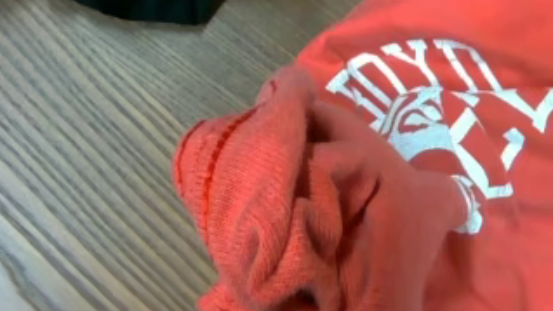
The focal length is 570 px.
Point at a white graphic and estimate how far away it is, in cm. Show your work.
Location: (423, 115)
Edge pixels: (395, 43), (514, 163)
Size in pixels = √((514 - 395)² + (163 - 43)²) = 169 px
True size ≈ 8.9 cm
Distance = focal length × true size / size in pixels = 570 × 8.9 / 169 = 30.0 cm
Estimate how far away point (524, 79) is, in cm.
30.0
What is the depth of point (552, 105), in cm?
30.0
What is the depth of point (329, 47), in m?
0.290
